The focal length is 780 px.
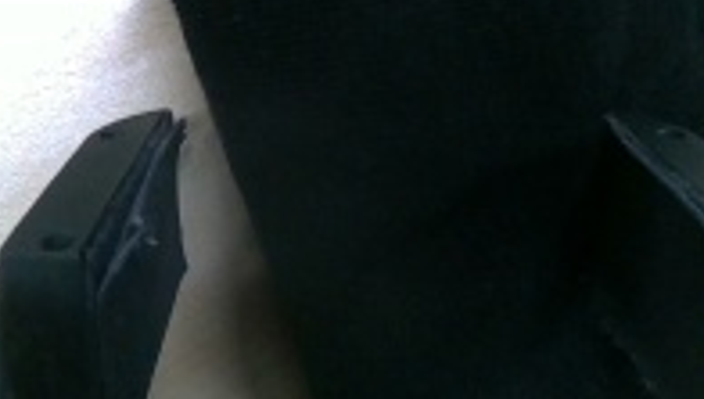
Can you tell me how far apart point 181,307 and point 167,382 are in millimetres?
10

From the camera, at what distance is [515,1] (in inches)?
3.17

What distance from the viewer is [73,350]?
6.7 centimetres

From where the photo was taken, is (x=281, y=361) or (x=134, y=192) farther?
(x=281, y=361)

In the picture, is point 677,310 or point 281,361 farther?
point 281,361

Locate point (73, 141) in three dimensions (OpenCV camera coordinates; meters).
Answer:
(-0.038, -0.008, 0.105)

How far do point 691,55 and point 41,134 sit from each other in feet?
0.290

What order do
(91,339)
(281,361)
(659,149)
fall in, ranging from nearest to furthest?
(91,339)
(659,149)
(281,361)

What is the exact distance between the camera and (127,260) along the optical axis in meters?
0.073

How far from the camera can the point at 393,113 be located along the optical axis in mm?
86

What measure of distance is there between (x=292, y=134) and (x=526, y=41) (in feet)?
0.090

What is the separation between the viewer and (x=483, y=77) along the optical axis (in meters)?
0.085

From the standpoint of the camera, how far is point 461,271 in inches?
3.70

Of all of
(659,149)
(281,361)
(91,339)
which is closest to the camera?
(91,339)

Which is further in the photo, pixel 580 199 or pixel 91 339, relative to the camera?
pixel 580 199

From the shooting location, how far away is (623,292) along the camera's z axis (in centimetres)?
9.0

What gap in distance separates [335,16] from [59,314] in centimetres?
3.9

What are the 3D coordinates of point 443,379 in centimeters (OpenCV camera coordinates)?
(1.1, 2.1, 9.5)

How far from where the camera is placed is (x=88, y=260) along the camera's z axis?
6.6 cm

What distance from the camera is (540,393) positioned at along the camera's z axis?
9.6 centimetres

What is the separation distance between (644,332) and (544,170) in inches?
0.80

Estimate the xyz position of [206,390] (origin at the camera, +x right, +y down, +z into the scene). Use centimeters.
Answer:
(-2.1, 2.6, 11.2)
